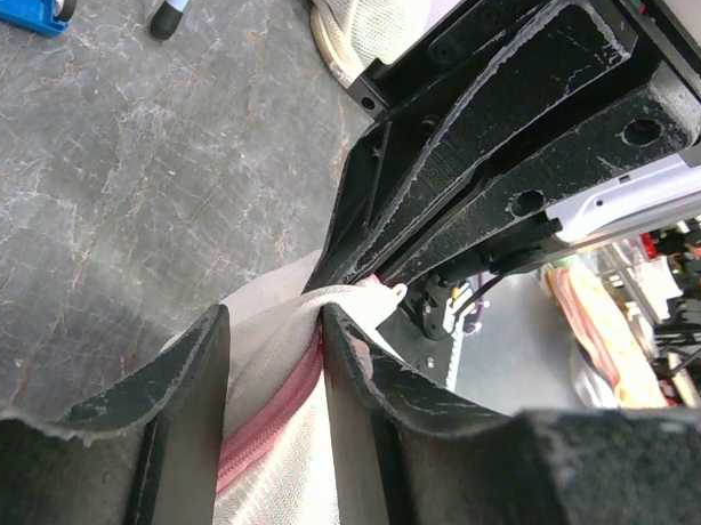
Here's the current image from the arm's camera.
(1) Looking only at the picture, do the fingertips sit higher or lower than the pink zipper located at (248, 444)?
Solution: Higher
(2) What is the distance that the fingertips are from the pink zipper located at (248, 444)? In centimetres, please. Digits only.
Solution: 3.8
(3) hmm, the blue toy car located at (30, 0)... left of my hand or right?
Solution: left
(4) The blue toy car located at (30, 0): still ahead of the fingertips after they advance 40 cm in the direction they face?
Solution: No
